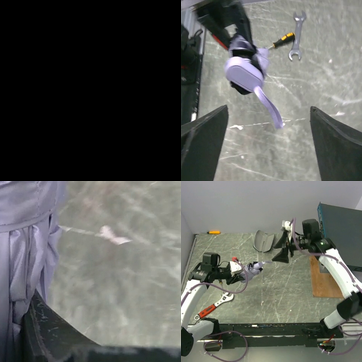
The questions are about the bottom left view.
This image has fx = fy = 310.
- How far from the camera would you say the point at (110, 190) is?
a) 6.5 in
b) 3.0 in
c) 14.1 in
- c
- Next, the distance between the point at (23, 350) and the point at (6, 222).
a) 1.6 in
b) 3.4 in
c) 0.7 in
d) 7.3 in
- a
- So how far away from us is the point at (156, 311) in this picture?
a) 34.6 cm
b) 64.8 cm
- a
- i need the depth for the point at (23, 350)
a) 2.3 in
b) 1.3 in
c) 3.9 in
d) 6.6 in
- c
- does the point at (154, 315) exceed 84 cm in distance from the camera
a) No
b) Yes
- a
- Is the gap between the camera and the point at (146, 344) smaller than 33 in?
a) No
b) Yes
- b
